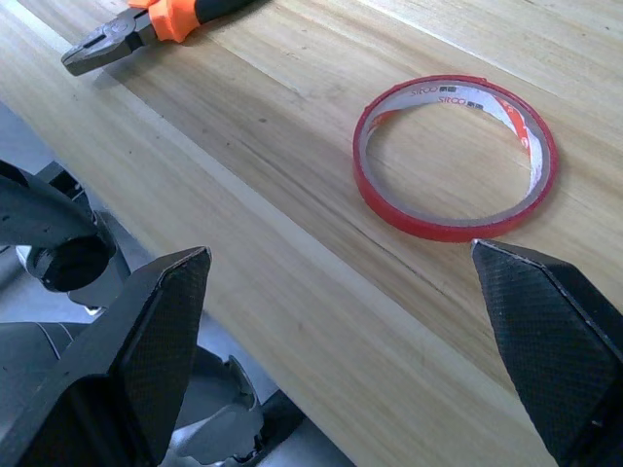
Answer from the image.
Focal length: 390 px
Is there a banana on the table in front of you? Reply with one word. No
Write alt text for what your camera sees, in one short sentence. A roll of red tape and a pair of pliers with an orange and black handle lie on a wooden tabletop, with gripper fingers in the foreground.
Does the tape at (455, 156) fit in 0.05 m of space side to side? nope
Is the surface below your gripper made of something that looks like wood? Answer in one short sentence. Yes, the surface has a visible wood grain.
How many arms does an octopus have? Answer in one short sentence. An octopus has eight arms.
